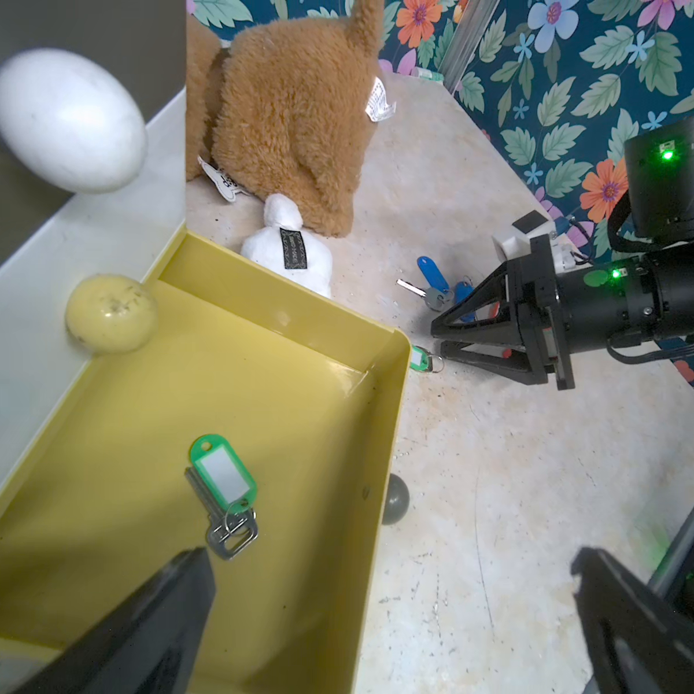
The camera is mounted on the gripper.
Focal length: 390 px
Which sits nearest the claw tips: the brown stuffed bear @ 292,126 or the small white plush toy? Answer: The small white plush toy.
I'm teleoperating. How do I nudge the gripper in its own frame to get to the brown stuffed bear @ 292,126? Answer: Left: 8.3 cm, up: 9.7 cm, forward: 27.9 cm.
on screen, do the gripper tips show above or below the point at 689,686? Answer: Above.
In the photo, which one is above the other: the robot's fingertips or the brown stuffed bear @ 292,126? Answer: The brown stuffed bear @ 292,126.
